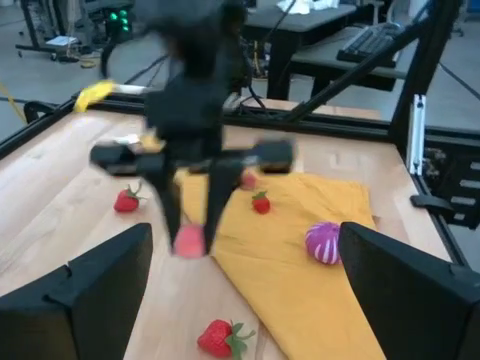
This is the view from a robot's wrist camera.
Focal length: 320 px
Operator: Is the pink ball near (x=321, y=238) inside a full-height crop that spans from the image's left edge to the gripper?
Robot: no
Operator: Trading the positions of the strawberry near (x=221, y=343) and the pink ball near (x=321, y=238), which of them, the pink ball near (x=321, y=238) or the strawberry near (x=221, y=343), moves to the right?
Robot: the strawberry
